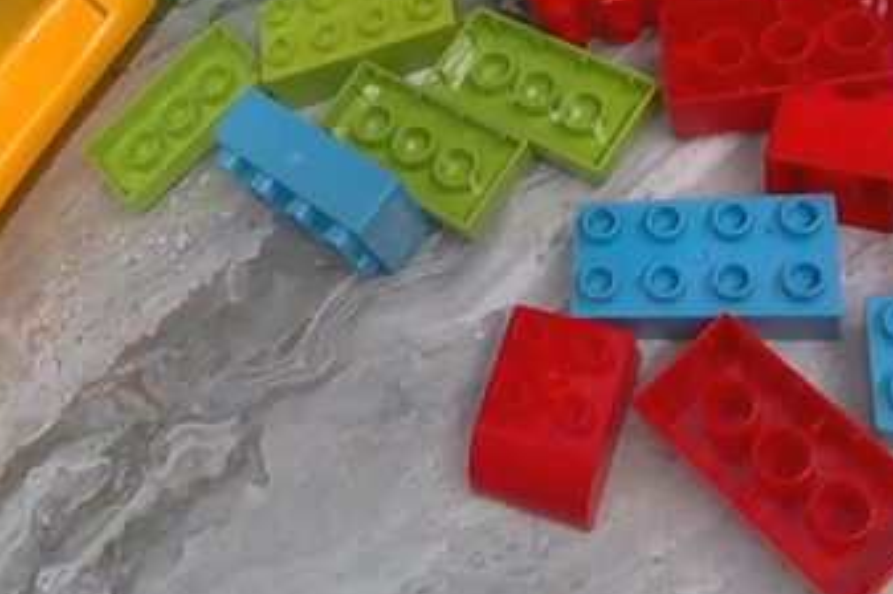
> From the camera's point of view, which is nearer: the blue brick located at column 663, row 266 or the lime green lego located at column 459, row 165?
the blue brick
